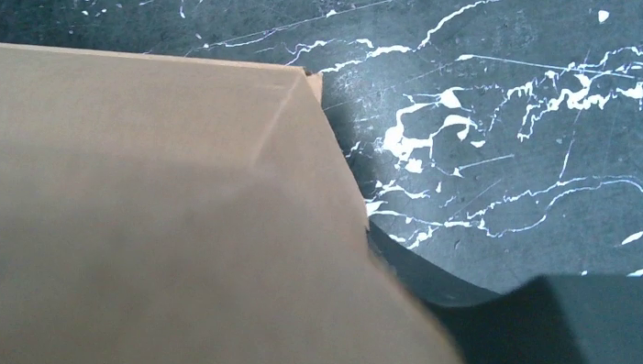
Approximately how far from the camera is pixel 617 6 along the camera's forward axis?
0.579 feet

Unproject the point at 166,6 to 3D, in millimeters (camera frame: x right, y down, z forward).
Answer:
(-72, -81, 177)

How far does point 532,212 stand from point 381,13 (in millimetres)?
116

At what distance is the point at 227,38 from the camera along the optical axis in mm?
179

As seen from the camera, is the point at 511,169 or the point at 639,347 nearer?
the point at 639,347

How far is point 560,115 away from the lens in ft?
0.603

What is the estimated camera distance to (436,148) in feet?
0.612

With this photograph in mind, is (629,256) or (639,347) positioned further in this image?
(629,256)

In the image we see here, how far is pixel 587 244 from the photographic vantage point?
19.3 cm

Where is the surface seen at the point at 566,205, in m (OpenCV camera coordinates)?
(0.114, 0.011, 0.190)

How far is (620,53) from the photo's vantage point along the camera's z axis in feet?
0.589

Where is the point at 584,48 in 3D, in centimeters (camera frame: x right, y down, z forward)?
(11.7, -6.0, 17.9)

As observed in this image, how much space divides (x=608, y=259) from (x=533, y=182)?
5.2 centimetres

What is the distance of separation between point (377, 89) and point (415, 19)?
0.035m

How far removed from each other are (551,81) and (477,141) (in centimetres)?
4.2

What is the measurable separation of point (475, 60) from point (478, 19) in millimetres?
18

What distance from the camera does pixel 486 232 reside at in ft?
0.632

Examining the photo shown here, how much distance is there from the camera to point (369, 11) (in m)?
0.177

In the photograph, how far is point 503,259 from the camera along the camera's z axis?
0.195 meters

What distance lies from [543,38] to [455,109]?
0.159ft

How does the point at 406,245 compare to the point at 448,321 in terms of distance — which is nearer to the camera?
the point at 448,321
